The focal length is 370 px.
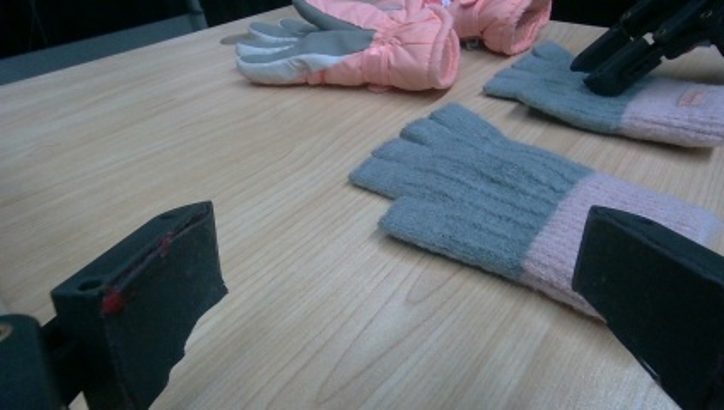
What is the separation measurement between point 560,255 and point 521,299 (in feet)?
0.081

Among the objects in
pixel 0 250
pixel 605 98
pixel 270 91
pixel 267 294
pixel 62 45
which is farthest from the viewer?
pixel 62 45

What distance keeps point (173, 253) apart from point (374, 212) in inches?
5.04

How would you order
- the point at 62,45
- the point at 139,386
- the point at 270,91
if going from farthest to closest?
the point at 62,45 > the point at 270,91 > the point at 139,386

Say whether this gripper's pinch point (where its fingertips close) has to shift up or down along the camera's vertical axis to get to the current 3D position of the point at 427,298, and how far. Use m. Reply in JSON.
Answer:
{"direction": "down", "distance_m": 0.030}

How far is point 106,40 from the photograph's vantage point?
136.8 centimetres

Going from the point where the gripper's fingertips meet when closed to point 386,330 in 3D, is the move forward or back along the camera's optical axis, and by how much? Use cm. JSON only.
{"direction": "forward", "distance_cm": 2.8}

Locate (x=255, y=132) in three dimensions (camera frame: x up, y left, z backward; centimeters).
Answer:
(5.3, 7.7, -26.8)

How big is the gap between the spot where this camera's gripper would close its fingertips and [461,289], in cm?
5.8

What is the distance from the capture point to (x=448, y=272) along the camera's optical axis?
161 millimetres

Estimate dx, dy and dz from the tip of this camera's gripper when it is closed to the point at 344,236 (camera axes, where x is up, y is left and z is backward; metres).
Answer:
(-0.008, 0.018, -0.068)

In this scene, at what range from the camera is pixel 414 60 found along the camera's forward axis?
27.2 centimetres

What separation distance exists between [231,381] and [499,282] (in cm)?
11.1

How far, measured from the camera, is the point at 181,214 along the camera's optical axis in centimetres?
8.2

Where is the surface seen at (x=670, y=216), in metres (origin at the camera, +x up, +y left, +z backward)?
(-0.005, -0.135, -0.161)

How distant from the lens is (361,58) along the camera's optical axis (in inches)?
11.45

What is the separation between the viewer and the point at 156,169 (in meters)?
0.237

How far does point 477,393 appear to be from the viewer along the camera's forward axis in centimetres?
12.2

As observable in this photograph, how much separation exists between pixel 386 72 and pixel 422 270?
18.2 cm

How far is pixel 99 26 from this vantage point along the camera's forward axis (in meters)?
1.355

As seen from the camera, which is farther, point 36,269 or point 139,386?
point 36,269

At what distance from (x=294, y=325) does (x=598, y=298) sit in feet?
0.341

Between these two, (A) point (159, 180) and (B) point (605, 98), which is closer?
(A) point (159, 180)

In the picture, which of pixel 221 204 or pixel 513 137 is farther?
pixel 513 137

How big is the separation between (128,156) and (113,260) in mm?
226

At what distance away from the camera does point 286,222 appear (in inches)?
7.52

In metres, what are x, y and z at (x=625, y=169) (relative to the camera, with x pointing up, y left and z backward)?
(0.020, -0.150, -0.209)
